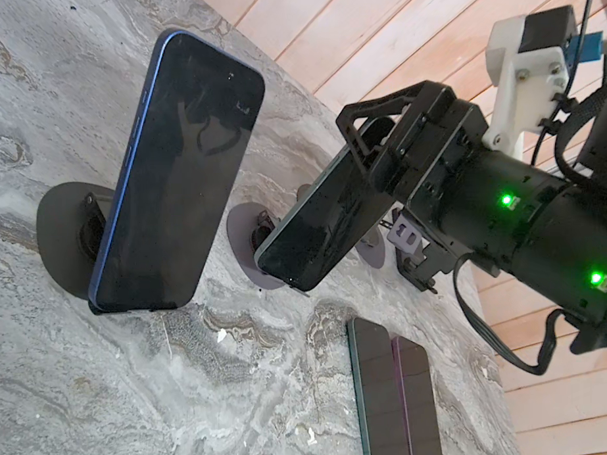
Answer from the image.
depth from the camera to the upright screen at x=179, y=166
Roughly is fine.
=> The depth is 0.24 meters.
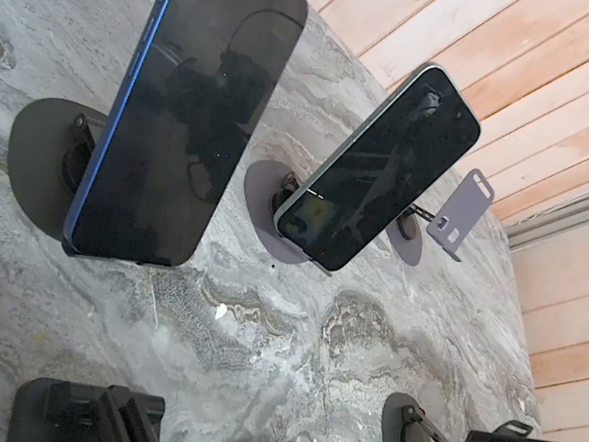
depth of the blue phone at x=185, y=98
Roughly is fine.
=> The depth is 0.23 meters.
